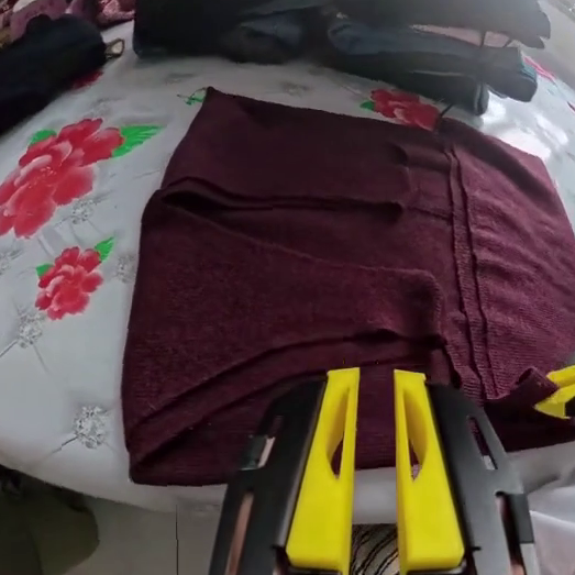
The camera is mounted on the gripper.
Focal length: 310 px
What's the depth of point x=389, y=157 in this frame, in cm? Approximately 36.4 centimeters.
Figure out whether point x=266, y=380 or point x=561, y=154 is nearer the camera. Point x=266, y=380, by the look of it.
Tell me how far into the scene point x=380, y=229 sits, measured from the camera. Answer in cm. About 31.3 centimeters.
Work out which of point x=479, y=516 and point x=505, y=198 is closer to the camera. Point x=479, y=516, by the look of it.
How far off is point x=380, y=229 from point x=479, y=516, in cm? roughly 29.3 centimeters
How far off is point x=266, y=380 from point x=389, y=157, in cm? My estimate is 30.2 centimeters.
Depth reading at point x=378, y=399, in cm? Close to 22.3 centimeters.
